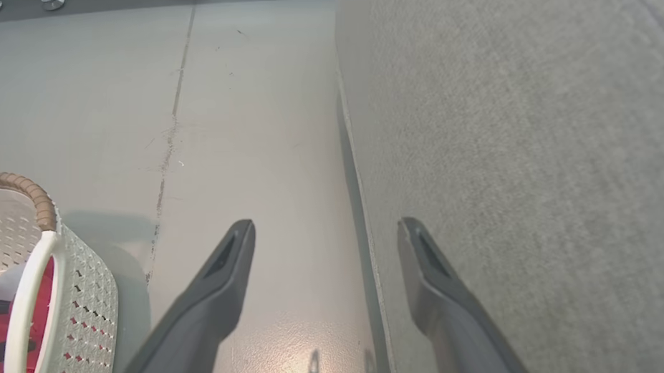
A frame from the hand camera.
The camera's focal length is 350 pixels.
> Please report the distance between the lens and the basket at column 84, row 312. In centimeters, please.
26.6cm
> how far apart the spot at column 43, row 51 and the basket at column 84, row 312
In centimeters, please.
52.9cm
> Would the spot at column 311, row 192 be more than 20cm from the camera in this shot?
yes
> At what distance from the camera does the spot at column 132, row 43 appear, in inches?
22.4in
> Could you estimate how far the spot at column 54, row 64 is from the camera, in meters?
0.546m
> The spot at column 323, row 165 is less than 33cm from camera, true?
no
